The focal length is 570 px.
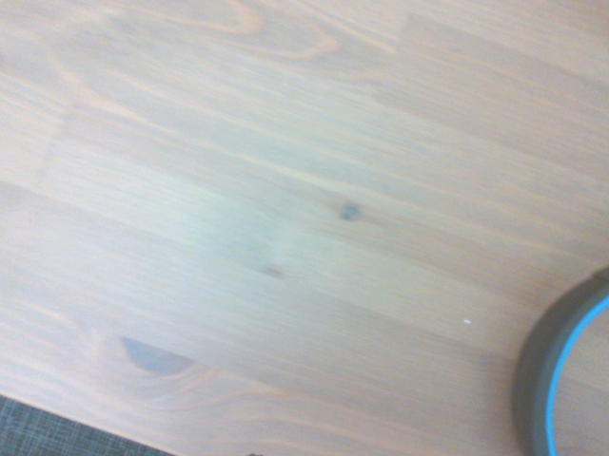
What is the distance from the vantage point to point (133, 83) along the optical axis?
0.865 feet

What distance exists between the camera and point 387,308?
26.1cm

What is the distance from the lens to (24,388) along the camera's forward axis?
252mm

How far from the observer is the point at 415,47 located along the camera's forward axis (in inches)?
10.59

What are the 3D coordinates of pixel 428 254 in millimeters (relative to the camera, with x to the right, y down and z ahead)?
(57, 11, 263)

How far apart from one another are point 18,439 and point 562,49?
998mm

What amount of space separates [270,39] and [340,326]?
136mm

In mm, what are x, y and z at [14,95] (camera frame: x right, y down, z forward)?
(-130, -60, 261)

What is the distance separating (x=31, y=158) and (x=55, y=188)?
0.057 feet

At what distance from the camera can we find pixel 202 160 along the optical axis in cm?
26.2

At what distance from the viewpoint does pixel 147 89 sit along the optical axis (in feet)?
0.865

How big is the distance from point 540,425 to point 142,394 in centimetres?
16.6

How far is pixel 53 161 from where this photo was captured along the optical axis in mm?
260

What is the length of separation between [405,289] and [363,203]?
0.143 ft

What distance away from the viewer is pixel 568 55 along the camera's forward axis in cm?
27.1

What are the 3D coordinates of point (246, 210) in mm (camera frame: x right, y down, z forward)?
(-26, -9, 261)

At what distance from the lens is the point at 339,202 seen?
263mm

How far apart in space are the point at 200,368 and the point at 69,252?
0.254 ft
